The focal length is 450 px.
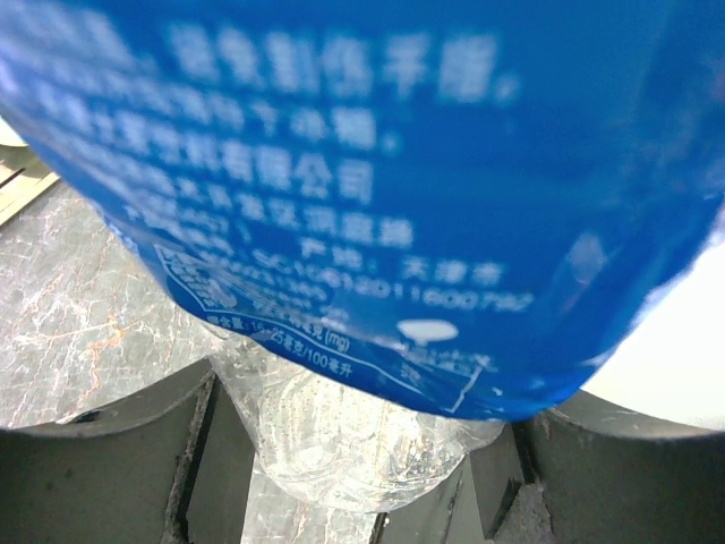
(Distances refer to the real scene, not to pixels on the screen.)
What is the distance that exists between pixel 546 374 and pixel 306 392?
0.057m

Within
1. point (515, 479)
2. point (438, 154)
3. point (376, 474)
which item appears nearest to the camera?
point (438, 154)

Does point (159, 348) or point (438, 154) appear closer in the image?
point (438, 154)

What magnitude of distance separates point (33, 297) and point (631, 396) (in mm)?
650

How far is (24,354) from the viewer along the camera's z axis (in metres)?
0.406

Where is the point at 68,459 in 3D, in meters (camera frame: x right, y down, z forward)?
(-0.034, 0.021, 0.050)

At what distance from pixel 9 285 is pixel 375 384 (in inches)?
19.68

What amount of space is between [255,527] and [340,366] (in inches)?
15.53

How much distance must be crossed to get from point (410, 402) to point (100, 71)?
6.1 centimetres

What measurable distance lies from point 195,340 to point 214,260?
0.418 meters

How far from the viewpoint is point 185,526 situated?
82 mm

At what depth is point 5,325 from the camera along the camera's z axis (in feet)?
1.354

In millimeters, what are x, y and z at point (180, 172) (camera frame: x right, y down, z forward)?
(-21, -11, 50)

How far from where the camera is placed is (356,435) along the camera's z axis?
103 mm

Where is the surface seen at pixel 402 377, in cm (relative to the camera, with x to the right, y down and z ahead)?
(0.5, 1.6, 6.8)

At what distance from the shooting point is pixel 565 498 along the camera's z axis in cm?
6.8

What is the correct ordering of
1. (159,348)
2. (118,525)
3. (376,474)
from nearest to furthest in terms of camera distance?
(118,525) < (376,474) < (159,348)

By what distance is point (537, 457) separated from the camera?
0.077 meters

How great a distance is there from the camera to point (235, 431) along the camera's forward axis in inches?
4.07

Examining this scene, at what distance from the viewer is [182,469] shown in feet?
0.268

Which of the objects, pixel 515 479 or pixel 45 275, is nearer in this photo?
pixel 515 479

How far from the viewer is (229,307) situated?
71mm

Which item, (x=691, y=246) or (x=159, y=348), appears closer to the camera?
(x=691, y=246)
